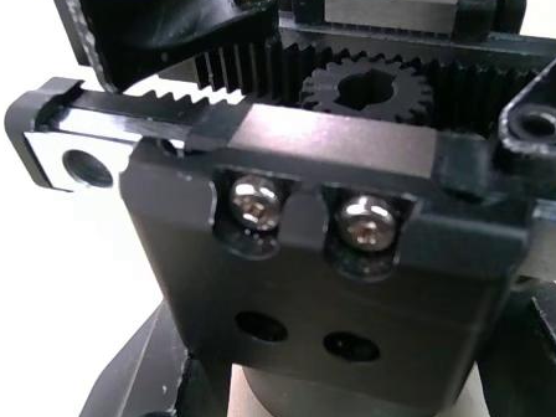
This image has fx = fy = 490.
Tell me the distance from the viewpoint to point (114, 386). In centimetres, please.
6.2 centimeters.
Tell me the distance from the viewpoint to point (371, 52). In centimetres, please.
6.7 centimeters.
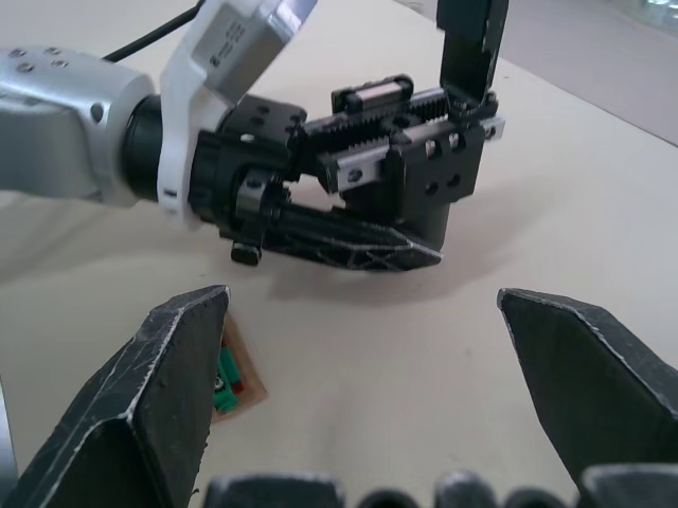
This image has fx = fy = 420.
Tell me the distance from the viewpoint to point (166, 478). In centimetres, please.
6.4 centimeters.
Tell me the distance from the viewpoint to point (351, 312). In centimetres, please.
19.0 centimeters.
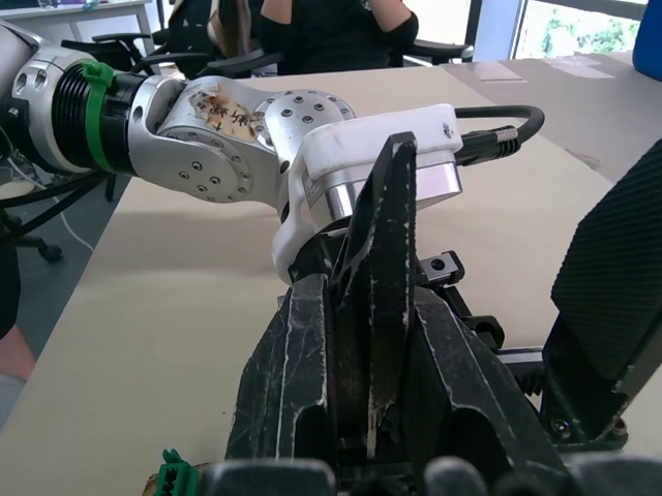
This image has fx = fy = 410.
Tell me the distance from the viewpoint to point (558, 395). In centimetres, please.
9.7 centimeters.
Tell me the distance from the viewpoint to point (160, 340). In centimetres, please.
19.8 centimeters.
